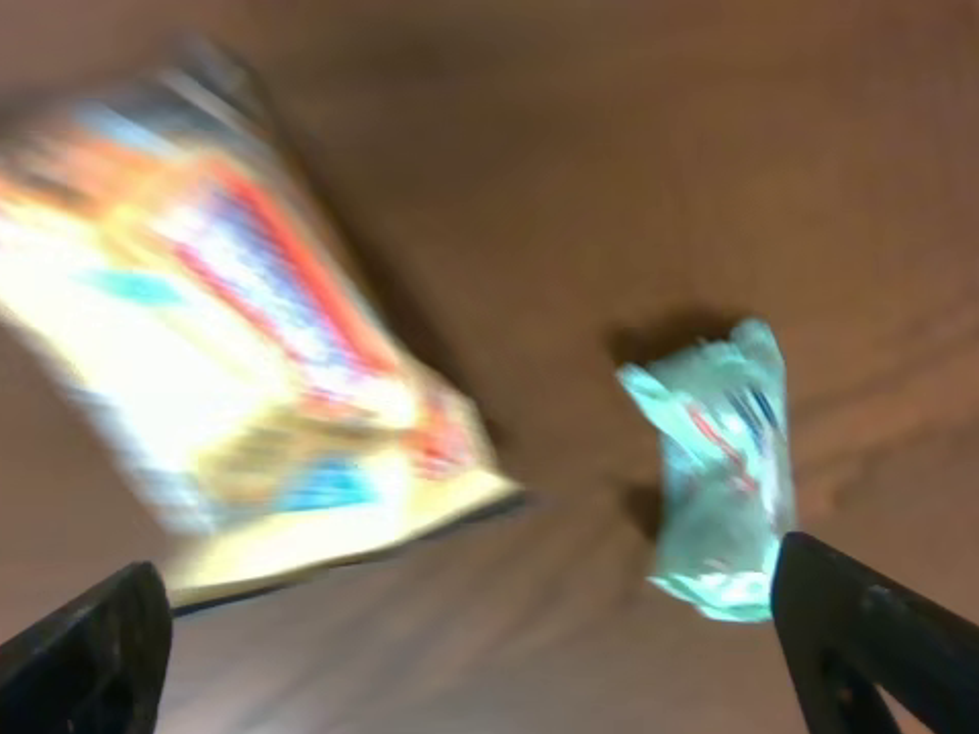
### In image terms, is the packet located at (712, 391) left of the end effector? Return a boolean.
False

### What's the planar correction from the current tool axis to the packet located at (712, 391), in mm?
Right: 103 mm, down: 49 mm.

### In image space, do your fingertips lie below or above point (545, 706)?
Above.

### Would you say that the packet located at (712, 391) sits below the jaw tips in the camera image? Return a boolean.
False.

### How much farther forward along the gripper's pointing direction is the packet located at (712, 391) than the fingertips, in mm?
166 mm.

